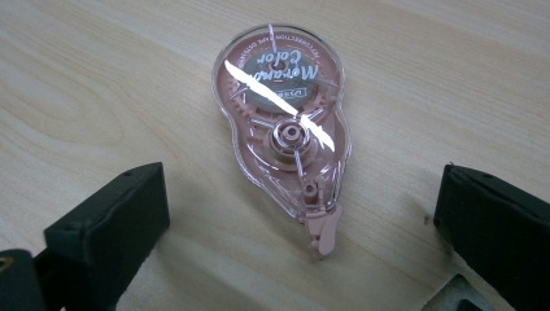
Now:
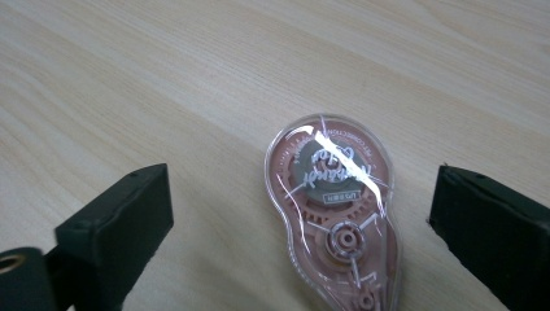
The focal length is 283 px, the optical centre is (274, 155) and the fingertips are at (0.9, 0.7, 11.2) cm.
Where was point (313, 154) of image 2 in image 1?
[259, 57]
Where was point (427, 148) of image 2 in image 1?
[384, 60]
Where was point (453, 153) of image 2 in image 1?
[411, 64]
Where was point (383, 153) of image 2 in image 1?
[332, 56]
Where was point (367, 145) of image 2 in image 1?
[315, 48]
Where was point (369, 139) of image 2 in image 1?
[317, 43]
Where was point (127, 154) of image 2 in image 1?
[76, 79]
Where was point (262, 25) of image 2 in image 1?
out of view
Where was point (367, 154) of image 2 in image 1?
[315, 56]
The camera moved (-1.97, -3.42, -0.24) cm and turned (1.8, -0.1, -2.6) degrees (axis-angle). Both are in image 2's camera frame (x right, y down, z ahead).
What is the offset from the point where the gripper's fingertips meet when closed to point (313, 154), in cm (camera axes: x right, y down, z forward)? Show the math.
Match in image 1: (259, 57)
Lens distortion: small
With the camera's turn undone = (259, 57) rotated by (-1.8, 0.1, 2.6) degrees = (264, 66)
Disparity in y = 66 − 154 = -88 px
Pixels from centre = 66 − 155 = -89 px
Depth = (focal length × move down − pixels from centre × move ahead) ÷ disparity = (283 × (-3.42) − (-89) × (-0.24)) ÷ (-88) = (-967.86 − 21.36) ÷ (-88) = -989.22 ÷ (-88) = 11.2 cm
Right of the camera = (x − centre x) × depth ÷ focal length = (313 − 274) × 11.2 ÷ 283 = 1.5 cm
Down from the camera = (y − centre y) × depth ÷ focal length = (154 − 155) × 11.2 ÷ 283 = 0.0 cm
Offset = (right, down, depth) − fingertips = (1.5, 0.0, 11.2) − (0.9, 0.7, 11.2) = (0.6, -0.7, 0.0) cm
Between the fingers? yes
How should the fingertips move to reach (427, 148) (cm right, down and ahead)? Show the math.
Match in image 1: (384, 60)
Lens distortion: small
With the camera's turn undone = (384, 60) rotated by (-1.8, 0.1, 2.6) degrees = (387, 75)
Disparity in y = 75 − 148 = -73 px
Pixels from centre = 75 − 155 = -80 px
Depth = (focal length × move down − pixels from centre × move ahead) ÷ disparity = (283 × (-3.42) − (-80) × (-0.24)) ÷ (-73) = (-967.86 − 19.2) ÷ (-73) = -987.06 ÷ (-73) = 13.5 cm
Right of the camera = (x − centre x) × depth ÷ focal length = (427 − 274) × 13.5 ÷ 283 = 7.3 cm
Down from the camera = (y − centre y) × depth ÷ focal length = (148 − 155) × 13.5 ÷ 283 = -0.3 cm
Offset = (right, down, depth) − fingertips = (7.3, -0.3, 13.5) − (0.9, 0.7, 11.2) = (6.4, -1.0, 2.3) cm
Between the fingers? no
